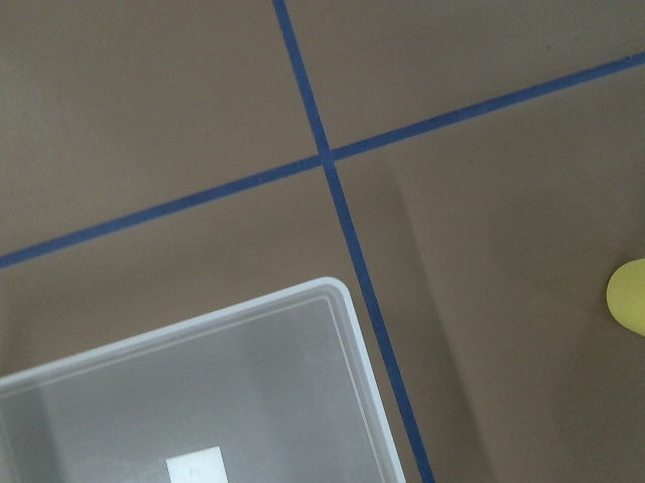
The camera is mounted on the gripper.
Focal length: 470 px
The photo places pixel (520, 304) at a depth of 38.2 cm.
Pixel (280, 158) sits 39.1 cm from the camera.
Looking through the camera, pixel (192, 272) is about 38.8 cm away.
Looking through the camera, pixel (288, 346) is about 38.2 cm away.
